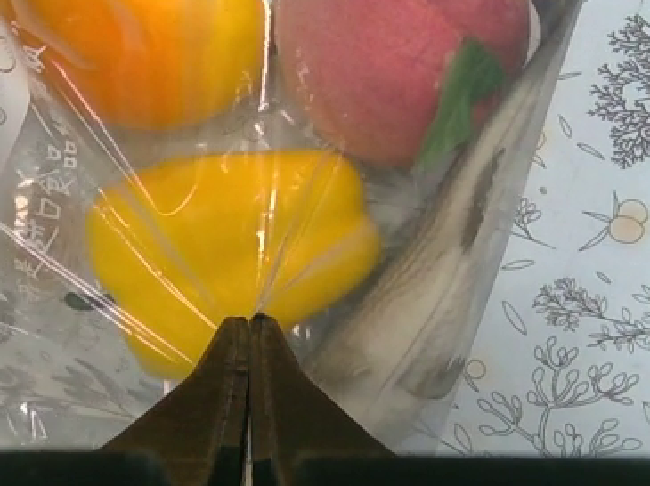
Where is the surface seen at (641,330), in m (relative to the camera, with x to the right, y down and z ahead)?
(0.107, 0.030, 0.248)

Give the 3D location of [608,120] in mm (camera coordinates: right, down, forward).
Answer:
(95, -41, 245)

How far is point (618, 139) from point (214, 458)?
0.210 metres

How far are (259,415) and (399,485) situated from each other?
6.1 centimetres

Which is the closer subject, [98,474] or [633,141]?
[98,474]

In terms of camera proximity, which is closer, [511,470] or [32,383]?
[511,470]

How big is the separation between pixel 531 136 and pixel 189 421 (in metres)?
0.192

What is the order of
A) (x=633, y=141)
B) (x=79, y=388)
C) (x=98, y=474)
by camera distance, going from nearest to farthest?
(x=98, y=474)
(x=633, y=141)
(x=79, y=388)

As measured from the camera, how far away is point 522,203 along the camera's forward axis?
250 mm

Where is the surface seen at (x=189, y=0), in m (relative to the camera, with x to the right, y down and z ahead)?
(-0.042, -0.075, 0.213)

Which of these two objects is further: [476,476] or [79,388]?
[79,388]

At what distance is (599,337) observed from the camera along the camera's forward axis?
25.0cm

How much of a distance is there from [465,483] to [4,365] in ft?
0.916

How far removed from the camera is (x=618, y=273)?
0.812ft

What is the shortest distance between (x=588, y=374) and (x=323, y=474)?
0.781 ft

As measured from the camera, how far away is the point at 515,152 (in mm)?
248

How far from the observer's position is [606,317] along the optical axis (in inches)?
9.81

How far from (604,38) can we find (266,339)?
178 millimetres

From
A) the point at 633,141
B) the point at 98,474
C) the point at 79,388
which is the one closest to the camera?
the point at 98,474

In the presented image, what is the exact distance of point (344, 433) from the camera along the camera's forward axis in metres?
0.086

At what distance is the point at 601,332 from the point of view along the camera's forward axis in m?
0.250

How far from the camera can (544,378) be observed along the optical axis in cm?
25.3

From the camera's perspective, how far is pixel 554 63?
0.803 ft
